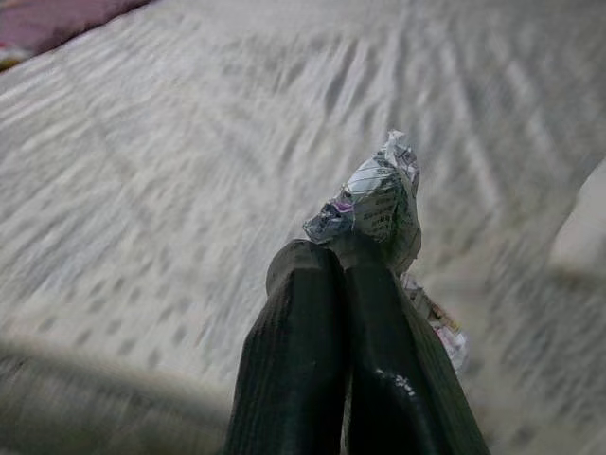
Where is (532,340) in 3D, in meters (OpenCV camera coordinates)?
(0.117, 0.058, 0.194)

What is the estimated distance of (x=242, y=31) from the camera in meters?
0.635

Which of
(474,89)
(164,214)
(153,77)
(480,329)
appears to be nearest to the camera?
(480,329)

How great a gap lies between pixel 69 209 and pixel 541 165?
1.236 ft

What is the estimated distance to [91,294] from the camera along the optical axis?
0.236 meters

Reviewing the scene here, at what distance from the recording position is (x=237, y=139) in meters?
0.366

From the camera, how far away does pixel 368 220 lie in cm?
9.8

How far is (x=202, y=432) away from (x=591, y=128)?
39.6cm

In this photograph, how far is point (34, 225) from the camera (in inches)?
11.43

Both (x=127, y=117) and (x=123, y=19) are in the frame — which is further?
(x=123, y=19)

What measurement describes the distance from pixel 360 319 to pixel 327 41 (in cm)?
58.2

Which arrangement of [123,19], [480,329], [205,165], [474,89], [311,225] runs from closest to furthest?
[311,225] < [480,329] < [205,165] < [474,89] < [123,19]

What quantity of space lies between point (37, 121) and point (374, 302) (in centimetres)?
49.6

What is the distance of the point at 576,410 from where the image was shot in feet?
0.555

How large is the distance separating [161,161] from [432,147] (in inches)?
9.49

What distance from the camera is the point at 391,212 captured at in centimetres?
9.9

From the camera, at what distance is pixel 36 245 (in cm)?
27.2

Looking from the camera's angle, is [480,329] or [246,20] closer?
[480,329]

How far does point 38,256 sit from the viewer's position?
26.4 centimetres

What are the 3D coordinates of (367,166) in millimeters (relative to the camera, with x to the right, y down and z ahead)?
(17, -15, 100)

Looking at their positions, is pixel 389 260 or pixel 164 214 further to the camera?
pixel 164 214

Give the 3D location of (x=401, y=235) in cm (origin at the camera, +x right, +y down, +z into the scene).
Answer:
(2.6, 0.3, 10.3)

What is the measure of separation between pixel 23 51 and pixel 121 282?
1.848ft
